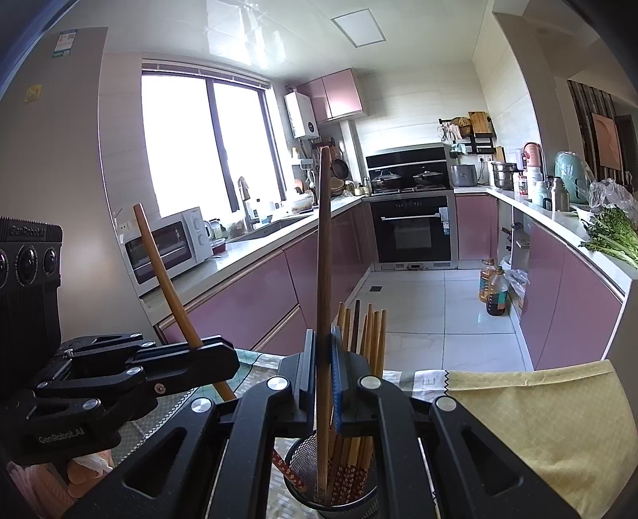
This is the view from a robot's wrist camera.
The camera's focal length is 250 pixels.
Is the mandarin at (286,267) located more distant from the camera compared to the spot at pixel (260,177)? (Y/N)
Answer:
No mandarin visible.
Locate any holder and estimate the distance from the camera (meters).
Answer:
(307,459), 0.18 m
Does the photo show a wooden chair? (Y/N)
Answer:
N.
